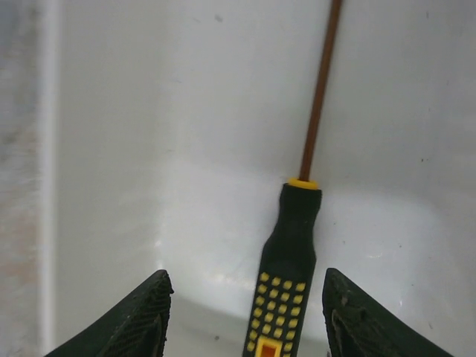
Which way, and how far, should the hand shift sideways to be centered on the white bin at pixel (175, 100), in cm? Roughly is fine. left 4 cm
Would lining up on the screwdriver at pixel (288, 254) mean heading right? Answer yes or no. yes
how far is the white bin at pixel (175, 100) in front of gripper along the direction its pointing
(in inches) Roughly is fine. 4 in
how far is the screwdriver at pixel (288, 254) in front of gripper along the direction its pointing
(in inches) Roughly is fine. 1 in
